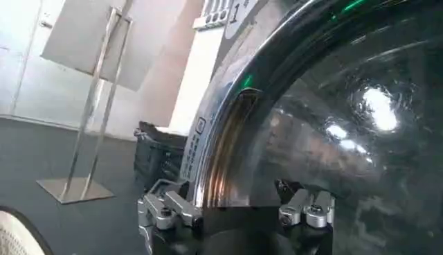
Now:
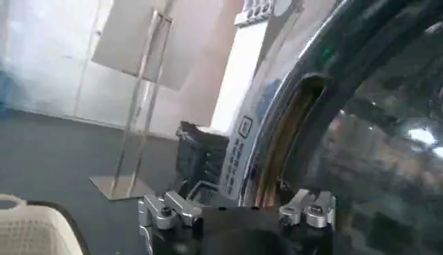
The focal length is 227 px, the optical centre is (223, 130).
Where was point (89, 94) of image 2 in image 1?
[33, 91]
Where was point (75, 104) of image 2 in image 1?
[13, 102]
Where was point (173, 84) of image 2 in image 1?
[131, 84]
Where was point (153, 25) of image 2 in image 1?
[111, 23]
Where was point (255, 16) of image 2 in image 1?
[213, 22]
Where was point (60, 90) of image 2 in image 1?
out of view
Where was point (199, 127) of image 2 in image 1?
[157, 128]
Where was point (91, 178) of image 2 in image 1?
[39, 181]
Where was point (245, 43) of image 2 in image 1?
[203, 46]
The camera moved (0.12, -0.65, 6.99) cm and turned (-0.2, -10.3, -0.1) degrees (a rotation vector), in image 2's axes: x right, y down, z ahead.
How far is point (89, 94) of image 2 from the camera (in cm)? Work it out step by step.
In image 1: (33, 91)
Lens distortion: small
Without the rotation = (33, 91) rotated by (0.2, 10.3, 0.1) degrees = (94, 95)
Disparity in x = 94 - 89 = 5 px, too small to triangulate
Depth by eye ≈ 263.4 cm
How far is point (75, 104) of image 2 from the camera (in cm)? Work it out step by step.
In image 1: (13, 102)
Lens distortion: small
Without the rotation = (13, 102) rotated by (0.2, 10.3, 0.1) degrees = (79, 105)
Disparity in x = 79 - 75 = 4 px, too small to triangulate
Depth by eye ≈ 257.4 cm
